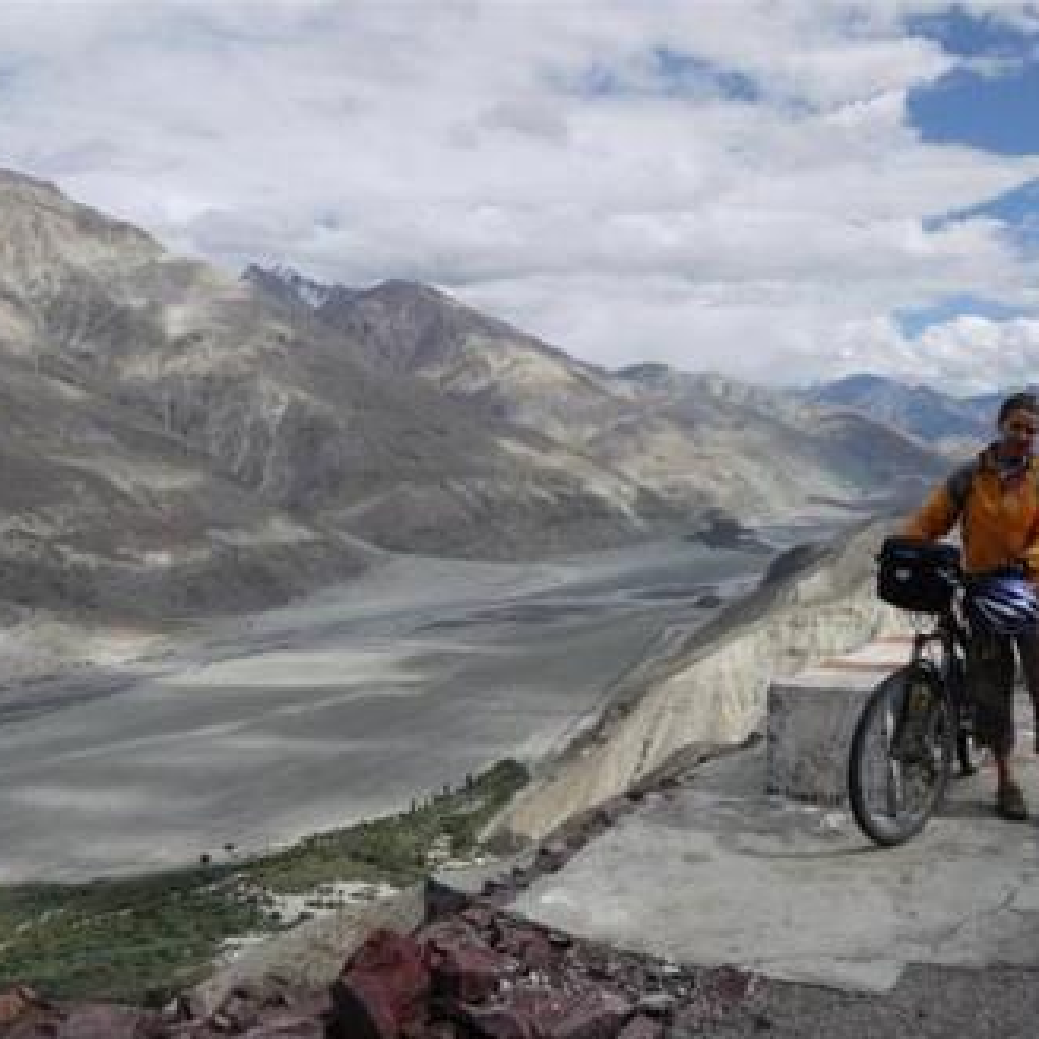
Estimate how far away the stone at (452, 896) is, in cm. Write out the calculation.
Endpoints: (424, 898), (473, 898)
Physical size ≈ 25.1 cm
Size in pixels = 473 - 424 = 49 px
Focal length ≈ 1620 px
Depth = focal length × physical size / size in pixels = 1620 × 25.1 / 49 = 829.8 cm
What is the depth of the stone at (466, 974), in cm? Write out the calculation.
Endpoints: (432, 973), (500, 973)
Physical size ≈ 26.0 cm
Size in pixels = 500 - 432 = 68 px
Depth = focal length × physical size / size in pixels = 1620 × 26.0 / 68 = 619.4 cm
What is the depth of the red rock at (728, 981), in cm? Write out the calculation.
Endpoints: (709, 983), (755, 983)
Physical size ≈ 18.8 cm
Size in pixels = 755 - 709 = 46 px
Depth = focal length × physical size / size in pixels = 1620 × 18.8 / 46 = 662.1 cm
